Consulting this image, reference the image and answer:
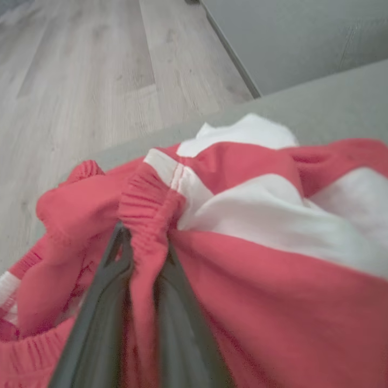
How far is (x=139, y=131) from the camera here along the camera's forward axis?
0.898 metres

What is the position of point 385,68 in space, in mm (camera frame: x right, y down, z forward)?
(173, -115, 277)

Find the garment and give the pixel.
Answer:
[279, 270]

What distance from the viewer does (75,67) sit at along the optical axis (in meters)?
1.299

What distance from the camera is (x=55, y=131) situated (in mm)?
991

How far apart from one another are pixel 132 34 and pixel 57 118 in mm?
671

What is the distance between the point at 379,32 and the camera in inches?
16.68

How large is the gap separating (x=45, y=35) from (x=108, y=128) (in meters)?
1.382

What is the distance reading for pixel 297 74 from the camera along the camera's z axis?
19.62 inches

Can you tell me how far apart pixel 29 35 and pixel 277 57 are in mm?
2096

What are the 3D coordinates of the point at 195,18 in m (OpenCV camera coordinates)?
(0.007, -0.860, 1.334)

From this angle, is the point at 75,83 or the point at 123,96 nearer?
the point at 123,96

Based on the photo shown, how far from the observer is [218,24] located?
939 mm

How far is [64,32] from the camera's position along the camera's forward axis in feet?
5.449

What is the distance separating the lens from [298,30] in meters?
0.482

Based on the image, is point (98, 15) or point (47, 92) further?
point (98, 15)

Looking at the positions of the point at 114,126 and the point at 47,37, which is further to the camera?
the point at 47,37

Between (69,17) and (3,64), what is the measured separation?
2.008ft
